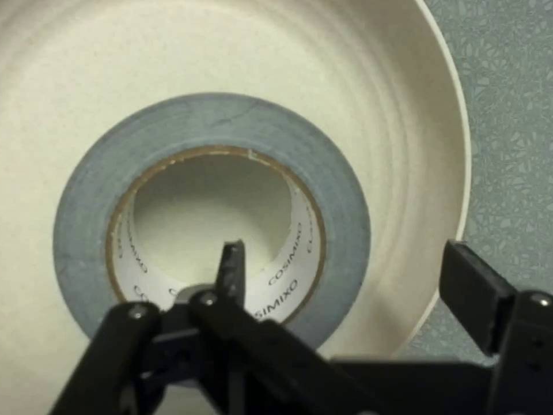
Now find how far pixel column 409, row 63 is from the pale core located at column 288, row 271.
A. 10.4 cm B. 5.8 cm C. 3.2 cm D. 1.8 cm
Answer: A
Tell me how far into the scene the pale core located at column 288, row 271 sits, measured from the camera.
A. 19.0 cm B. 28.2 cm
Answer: A
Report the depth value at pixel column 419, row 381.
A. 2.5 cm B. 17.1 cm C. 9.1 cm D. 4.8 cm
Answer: C
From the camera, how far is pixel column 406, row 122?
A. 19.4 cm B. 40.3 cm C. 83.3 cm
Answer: A
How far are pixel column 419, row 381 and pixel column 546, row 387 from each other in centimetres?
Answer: 2.3 cm.
